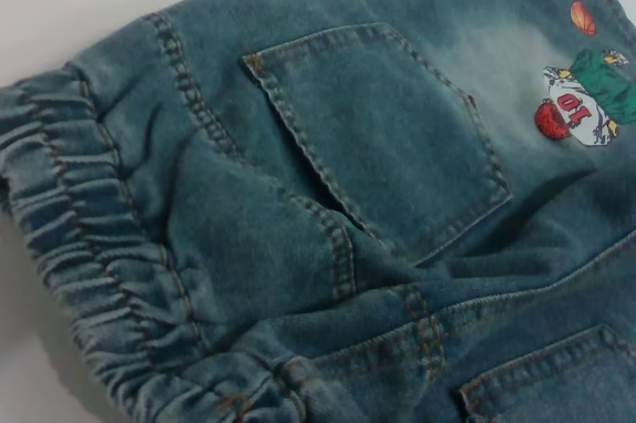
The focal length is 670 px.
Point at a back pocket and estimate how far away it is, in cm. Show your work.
Position in the image: (393, 137)
Endpoints: (322, 32), (462, 233)
Span in the image = √((462 − 322)² + (233 − 32)²) = 245 px
Physical span ≈ 12.5 cm
Distance from the camera = focal length × physical span ÷ span in the image = 670 × 12.5 ÷ 245 = 34.2 cm
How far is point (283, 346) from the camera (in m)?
0.245
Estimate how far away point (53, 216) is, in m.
0.237
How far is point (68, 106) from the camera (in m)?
0.260
